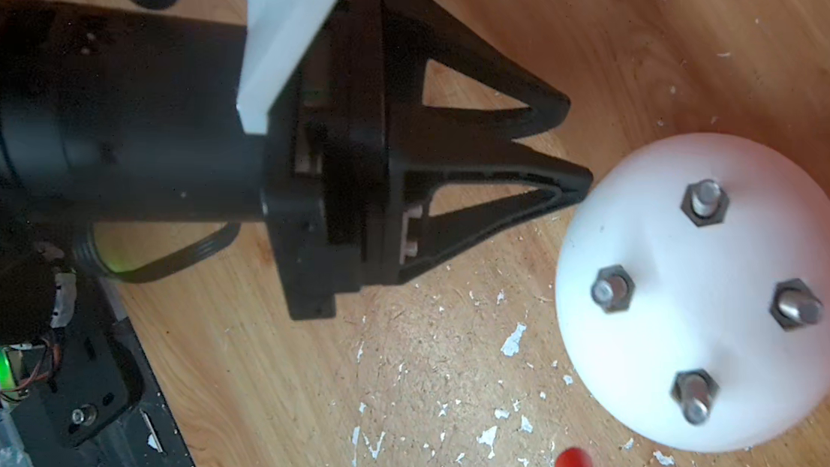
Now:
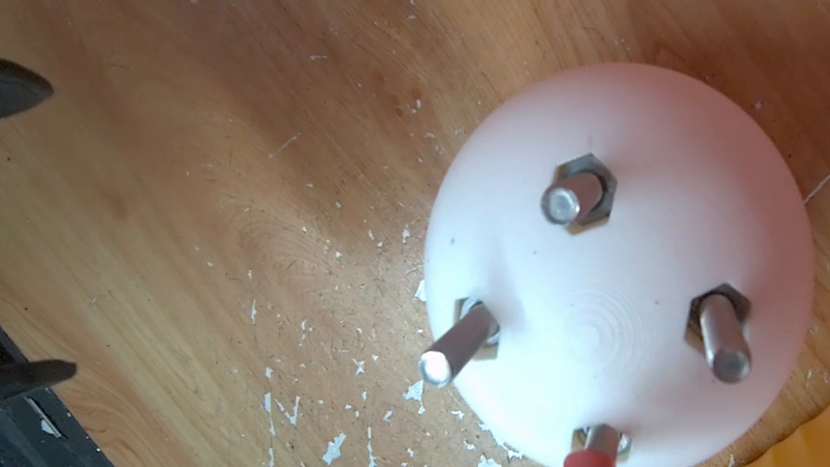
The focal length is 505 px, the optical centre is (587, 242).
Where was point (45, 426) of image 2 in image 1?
[151, 440]
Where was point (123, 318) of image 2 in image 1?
[246, 348]
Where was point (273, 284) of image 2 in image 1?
[381, 329]
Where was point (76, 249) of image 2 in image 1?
[222, 286]
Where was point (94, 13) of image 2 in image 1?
hidden
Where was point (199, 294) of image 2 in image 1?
[316, 333]
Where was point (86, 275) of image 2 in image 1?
[225, 308]
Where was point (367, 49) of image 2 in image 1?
hidden
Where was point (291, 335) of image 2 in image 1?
[388, 375]
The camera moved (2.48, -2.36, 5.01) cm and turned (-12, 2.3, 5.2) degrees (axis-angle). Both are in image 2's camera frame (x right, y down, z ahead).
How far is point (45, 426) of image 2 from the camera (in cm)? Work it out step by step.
In image 1: (151, 440)
Lens distortion: small, but non-square pixels can throw off triangulation
Estimated depth ≈ 30.4 cm
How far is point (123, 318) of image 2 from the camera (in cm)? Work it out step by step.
In image 1: (246, 348)
Lens distortion: small
Corrected for the turn = (246, 348) rotated by (12, -2.3, -5.2) degrees = (232, 273)
Shift in x = 232 - 123 = 109 px
Pixels from centre = 232 - 587 = -355 px
Depth = (focal length * move right - pixels from centre * move ahead) / shift = (505 * 2.48 - (-355) * 5.01) / 109 = (1252.4 - (-1778.55)) / 109 = 3030.95 / 109 = 27.8 cm
